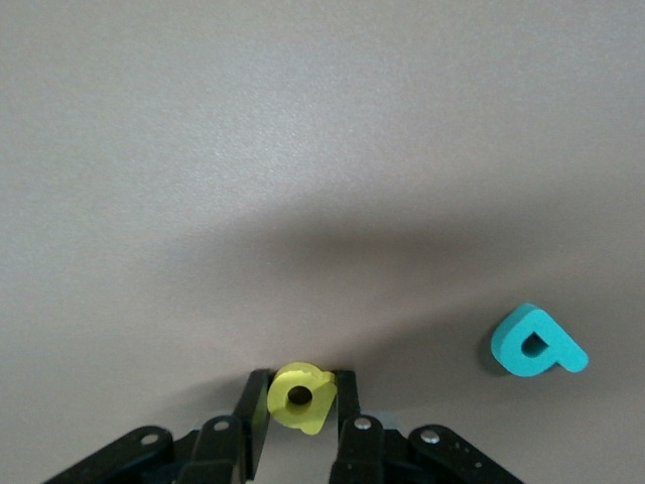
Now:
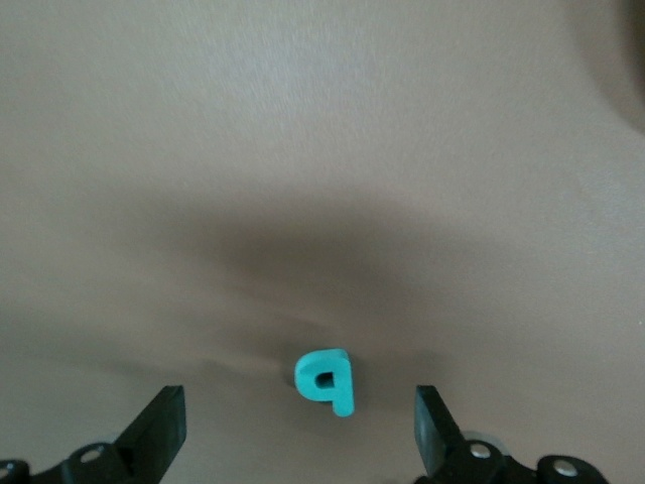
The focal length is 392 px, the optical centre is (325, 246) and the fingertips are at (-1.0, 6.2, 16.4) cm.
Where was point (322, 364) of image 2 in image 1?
[518, 329]
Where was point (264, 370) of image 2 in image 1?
[458, 372]
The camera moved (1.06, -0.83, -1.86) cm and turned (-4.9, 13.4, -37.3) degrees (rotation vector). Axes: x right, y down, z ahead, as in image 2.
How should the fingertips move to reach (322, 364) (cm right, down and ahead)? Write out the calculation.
Same point in image 1: (518, 329)
Lens distortion: small
Without the rotation = (518, 329) rotated by (4.9, -13.4, 37.3) degrees = (347, 356)
Shift in x = 347 − 322 = 25 px
Pixels from centre = 347 − 325 = 22 px
Depth = (focal length × move right − pixels from centre × move ahead) / shift = (392 × 1.06 − 22 × (-1.86)) / 25 = (415.52 − (-40.92)) / 25 = 456.44 / 25 = 18.3 cm
Right of the camera = (x − centre x) × depth / focal length = (322 − 325) × 18.3 / 392 = -0.1 cm
Down from the camera = (y − centre y) × depth / focal length = (364 − 246) × 18.3 / 392 = 5.5 cm
Offset = (right, down, depth) − fingertips = (-0.1, 5.5, 18.3) − (-1.0, 6.2, 16.4) = (0.9, -0.7, 1.9) cm
Is that point where the fingertips would close? no
